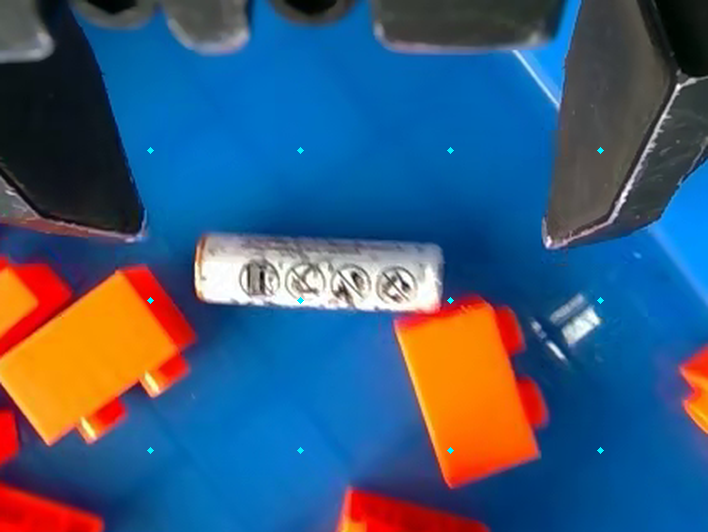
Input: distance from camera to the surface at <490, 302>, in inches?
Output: 6.3 in
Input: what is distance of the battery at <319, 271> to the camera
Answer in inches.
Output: 5.7 in
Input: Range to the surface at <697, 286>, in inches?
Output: 6.1 in
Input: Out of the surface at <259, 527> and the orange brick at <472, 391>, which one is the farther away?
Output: the surface at <259, 527>
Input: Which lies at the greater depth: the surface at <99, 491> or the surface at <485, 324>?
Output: the surface at <99, 491>
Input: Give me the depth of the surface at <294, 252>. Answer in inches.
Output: 5.8 in
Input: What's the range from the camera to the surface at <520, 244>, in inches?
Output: 6.3 in
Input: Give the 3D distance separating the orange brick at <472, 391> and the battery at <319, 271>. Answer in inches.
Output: 1.7 in
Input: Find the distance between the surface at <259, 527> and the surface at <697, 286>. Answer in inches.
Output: 4.9 in
